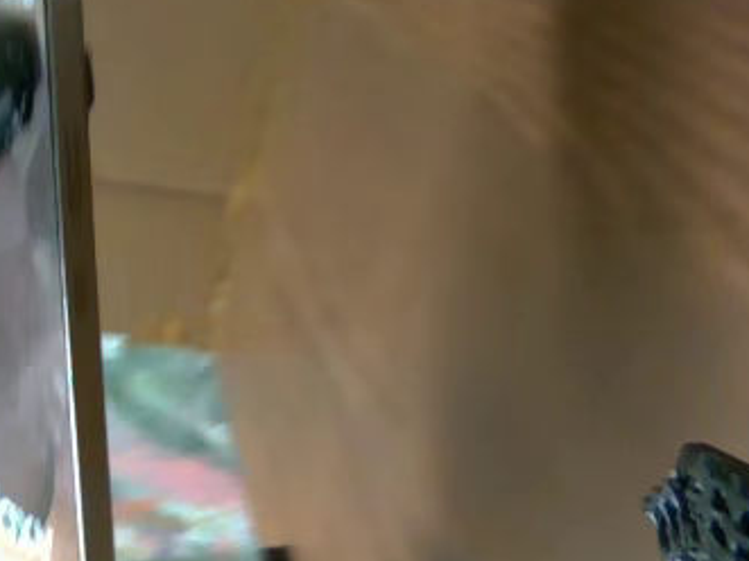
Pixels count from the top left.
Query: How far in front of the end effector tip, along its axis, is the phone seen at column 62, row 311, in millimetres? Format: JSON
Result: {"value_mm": 61}
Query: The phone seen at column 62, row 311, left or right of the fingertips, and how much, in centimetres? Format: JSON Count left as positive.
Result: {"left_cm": 4.3}
